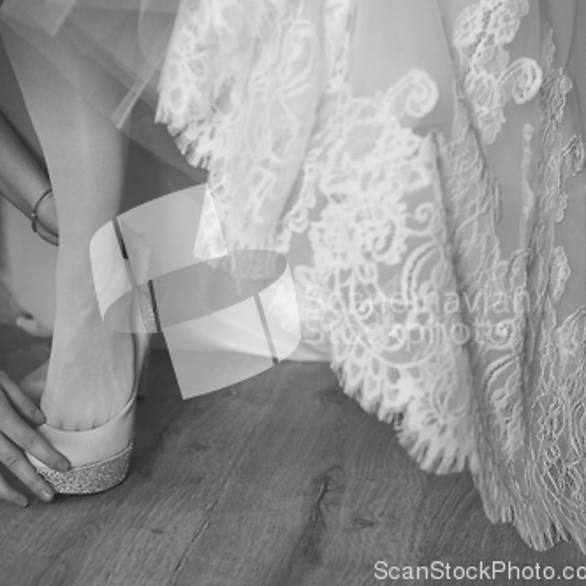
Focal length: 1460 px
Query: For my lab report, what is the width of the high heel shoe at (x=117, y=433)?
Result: About 9.2 centimeters.
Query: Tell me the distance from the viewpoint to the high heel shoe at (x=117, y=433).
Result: About 117.9 centimeters.
